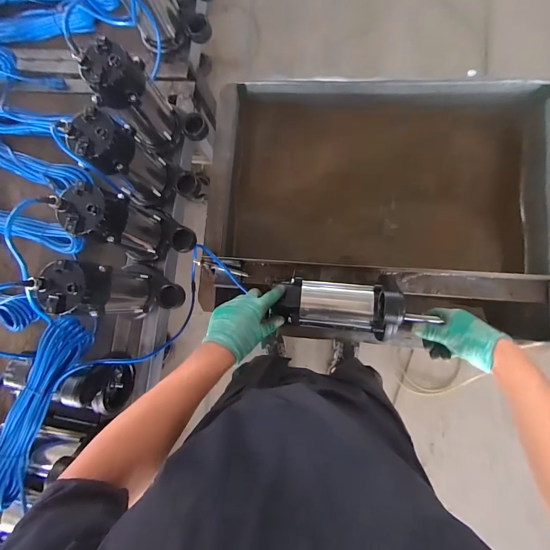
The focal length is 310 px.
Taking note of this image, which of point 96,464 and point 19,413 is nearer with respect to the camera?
point 96,464

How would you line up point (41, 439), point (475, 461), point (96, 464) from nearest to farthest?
1. point (96, 464)
2. point (41, 439)
3. point (475, 461)

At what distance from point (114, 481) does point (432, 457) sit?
134.4 cm

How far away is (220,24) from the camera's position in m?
1.501

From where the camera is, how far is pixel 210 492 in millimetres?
244

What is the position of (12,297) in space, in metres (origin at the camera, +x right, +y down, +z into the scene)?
(-0.590, 0.049, 0.702)

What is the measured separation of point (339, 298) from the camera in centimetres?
58.0

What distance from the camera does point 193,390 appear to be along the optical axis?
46.6 centimetres

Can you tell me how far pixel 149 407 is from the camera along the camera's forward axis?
1.427 ft

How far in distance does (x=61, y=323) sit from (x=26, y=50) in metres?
0.721

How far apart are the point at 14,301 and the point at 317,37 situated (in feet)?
5.847

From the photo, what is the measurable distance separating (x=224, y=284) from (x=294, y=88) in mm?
493

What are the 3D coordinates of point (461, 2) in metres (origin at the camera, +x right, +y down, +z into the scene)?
(0.912, -1.333, 1.508)

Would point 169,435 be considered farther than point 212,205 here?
No

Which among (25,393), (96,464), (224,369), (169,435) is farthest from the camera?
(25,393)

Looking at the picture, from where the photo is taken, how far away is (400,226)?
2.681ft

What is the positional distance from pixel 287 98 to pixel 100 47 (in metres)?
0.397

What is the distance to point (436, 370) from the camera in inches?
53.28

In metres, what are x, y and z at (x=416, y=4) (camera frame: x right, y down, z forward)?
(0.725, -1.389, 1.577)

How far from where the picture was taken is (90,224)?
50.9 cm

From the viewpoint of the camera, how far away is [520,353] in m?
0.450

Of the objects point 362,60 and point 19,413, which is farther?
point 362,60

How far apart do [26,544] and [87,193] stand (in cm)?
44.2
